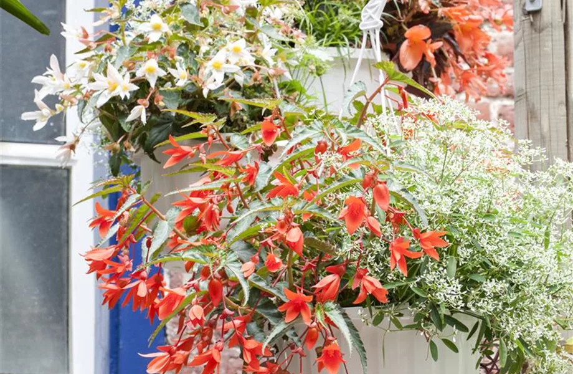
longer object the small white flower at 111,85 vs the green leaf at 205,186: The green leaf
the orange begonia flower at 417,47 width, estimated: 0.05 m
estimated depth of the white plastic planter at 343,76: 1.83 m
